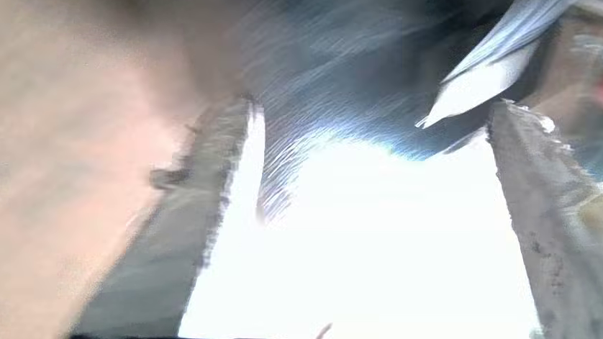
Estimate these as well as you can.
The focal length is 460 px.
range to the surface at (121, 16) = 22.9cm
range to the surface at (405, 294) = 63.6cm
range to the surface at (364, 327) = 63.8cm
